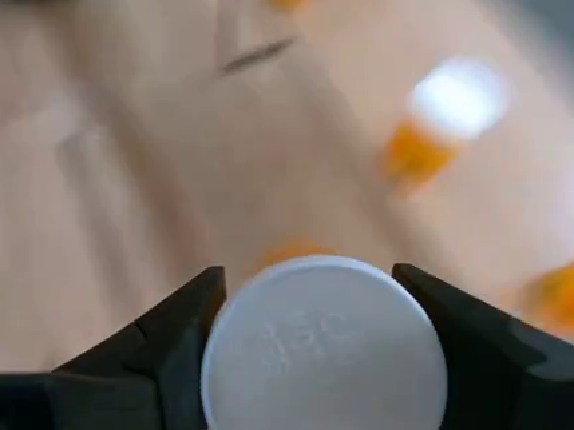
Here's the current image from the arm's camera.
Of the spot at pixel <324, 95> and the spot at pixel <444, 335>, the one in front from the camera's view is the spot at pixel <444, 335>.
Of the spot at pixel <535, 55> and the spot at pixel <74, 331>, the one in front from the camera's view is the spot at pixel <74, 331>.
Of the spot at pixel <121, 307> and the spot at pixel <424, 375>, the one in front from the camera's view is the spot at pixel <424, 375>.
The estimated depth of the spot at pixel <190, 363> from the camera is 7.3 cm.
